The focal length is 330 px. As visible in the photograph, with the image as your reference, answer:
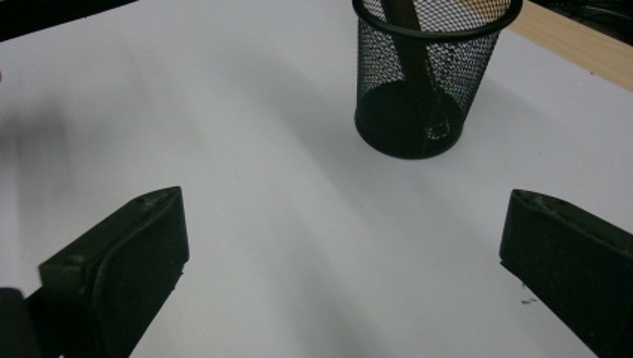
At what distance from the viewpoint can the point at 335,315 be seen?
0.580ft

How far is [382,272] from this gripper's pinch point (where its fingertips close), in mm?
94

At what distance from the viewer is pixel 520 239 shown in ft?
0.27

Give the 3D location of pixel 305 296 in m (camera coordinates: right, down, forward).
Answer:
(-0.006, 0.066, 0.184)

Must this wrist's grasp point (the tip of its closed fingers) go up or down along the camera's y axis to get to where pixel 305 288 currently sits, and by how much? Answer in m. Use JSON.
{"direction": "down", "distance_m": 0.055}

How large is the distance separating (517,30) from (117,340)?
1.392ft

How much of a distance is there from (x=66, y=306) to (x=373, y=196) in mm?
184

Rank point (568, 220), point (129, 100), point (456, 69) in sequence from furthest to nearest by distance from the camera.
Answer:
point (129, 100), point (456, 69), point (568, 220)

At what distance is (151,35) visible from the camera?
0.37m

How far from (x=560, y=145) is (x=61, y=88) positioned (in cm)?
44.2

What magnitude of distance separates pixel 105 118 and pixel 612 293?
0.34m

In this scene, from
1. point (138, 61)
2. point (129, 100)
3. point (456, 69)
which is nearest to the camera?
point (456, 69)

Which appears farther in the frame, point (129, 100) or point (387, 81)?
point (129, 100)

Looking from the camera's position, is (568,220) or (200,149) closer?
(568,220)

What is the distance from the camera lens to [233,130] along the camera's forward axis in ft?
0.88

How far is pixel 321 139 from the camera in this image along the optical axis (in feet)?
0.83

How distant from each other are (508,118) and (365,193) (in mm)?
131

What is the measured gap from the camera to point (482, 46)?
0.17 metres

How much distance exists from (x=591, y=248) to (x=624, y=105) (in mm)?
264

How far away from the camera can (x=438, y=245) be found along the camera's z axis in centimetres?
19.5

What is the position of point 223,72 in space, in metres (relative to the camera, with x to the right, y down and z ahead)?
(-0.090, -0.105, 0.315)

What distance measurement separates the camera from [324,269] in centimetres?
19.2

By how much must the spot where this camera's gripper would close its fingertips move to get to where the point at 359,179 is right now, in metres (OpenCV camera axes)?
(0.022, -0.008, 0.115)

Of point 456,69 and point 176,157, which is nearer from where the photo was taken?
point 456,69

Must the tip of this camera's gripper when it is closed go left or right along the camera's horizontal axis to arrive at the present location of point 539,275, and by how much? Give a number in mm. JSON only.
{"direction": "right", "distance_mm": 45}

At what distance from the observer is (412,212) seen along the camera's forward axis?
209 mm

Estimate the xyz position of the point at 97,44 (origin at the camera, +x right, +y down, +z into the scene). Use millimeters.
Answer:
(-247, -155, 366)
